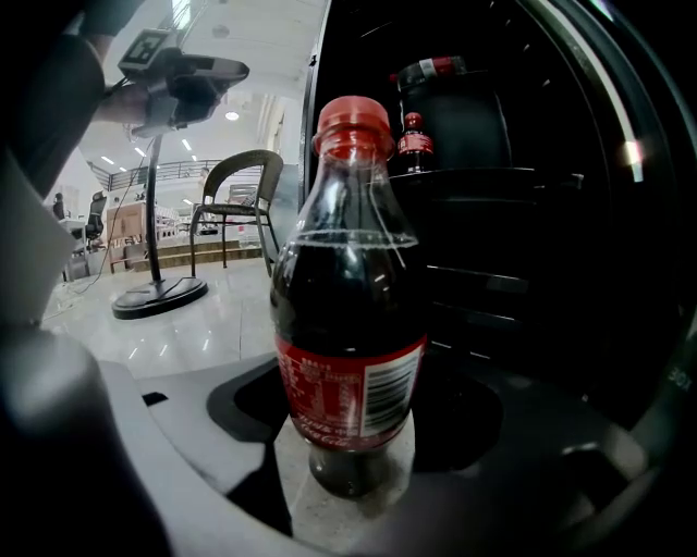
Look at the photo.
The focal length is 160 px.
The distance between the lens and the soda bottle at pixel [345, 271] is 5 centimeters.
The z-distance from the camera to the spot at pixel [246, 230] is 159 centimeters.
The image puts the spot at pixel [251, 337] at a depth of 29 centimeters.
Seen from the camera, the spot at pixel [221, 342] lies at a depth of 26 centimeters.
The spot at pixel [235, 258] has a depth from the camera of 151 centimeters.
